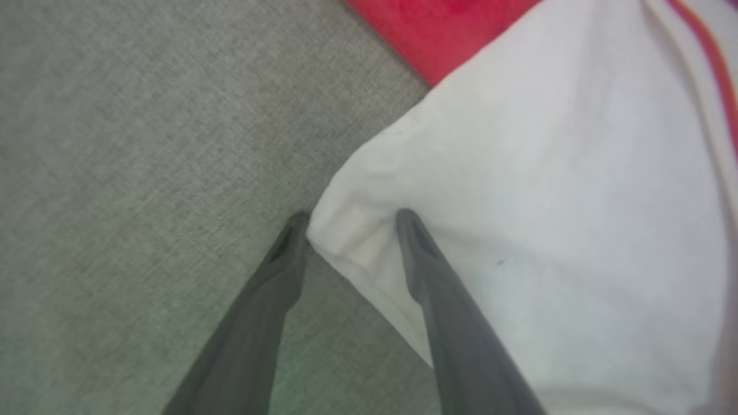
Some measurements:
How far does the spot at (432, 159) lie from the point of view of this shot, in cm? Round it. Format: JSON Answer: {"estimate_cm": 9}
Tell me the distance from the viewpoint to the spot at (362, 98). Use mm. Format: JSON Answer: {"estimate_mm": 93}
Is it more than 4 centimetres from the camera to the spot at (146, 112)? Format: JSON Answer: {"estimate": true}
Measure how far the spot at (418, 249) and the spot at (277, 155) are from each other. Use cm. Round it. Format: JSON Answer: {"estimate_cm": 5}
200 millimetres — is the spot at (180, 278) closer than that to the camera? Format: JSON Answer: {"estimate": true}
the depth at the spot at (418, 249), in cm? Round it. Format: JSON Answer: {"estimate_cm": 8}
